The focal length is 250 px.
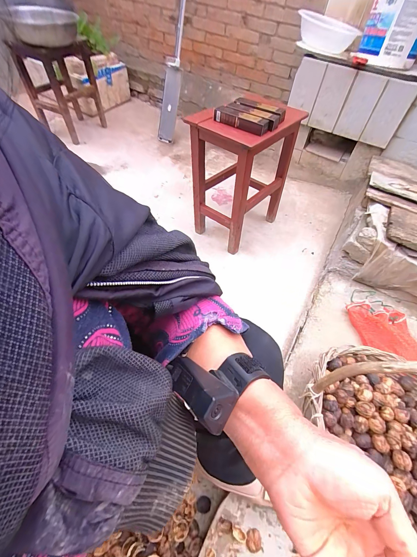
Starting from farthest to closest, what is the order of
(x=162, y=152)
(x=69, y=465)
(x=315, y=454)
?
(x=162, y=152) > (x=315, y=454) > (x=69, y=465)

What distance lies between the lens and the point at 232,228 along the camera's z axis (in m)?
1.08

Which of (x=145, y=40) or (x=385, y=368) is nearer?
(x=385, y=368)

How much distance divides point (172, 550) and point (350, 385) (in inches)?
21.30

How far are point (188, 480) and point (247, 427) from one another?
5.9cm

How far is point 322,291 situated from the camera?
101.4 centimetres

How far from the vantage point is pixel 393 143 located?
4.335 ft

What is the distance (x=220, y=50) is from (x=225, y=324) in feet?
7.34

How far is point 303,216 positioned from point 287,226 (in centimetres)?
14.1

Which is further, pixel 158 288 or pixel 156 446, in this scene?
pixel 158 288

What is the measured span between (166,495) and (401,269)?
3.573 ft

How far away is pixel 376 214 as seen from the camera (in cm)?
101.5

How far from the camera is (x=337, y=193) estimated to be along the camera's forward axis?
5.268ft

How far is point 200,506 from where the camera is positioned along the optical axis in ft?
2.03

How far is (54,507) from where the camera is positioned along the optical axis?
4.93 inches

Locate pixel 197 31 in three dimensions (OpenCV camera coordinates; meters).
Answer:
(-0.070, -1.735, 1.709)

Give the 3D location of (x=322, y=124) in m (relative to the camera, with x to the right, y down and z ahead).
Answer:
(0.667, -0.899, 1.390)

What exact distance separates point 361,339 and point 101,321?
924 millimetres

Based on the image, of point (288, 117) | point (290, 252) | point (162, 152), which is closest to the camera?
point (288, 117)

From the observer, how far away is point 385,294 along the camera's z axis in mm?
990

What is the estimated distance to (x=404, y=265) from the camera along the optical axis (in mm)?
912

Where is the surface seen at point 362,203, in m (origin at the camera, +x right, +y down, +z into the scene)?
(0.763, -0.373, 1.179)

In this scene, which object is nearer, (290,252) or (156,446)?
(156,446)
